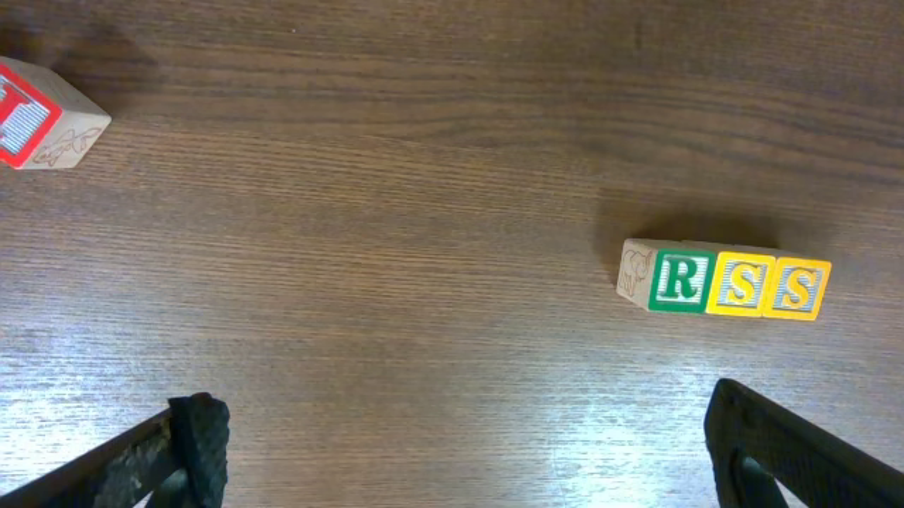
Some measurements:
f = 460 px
Looking at the image, does the red-faced cube seen at [54, 124] sit to the right of the end effector?
1. No
2. Yes

1.

The yellow-faced cube seen at [739, 294], left of the hand or right of it?
1. right
2. left

1.

If I'm looking through this camera, how far away is the yellow-faced cube seen at [739, 294]?
1. 215 mm
2. 127 mm
3. 75 mm

1.

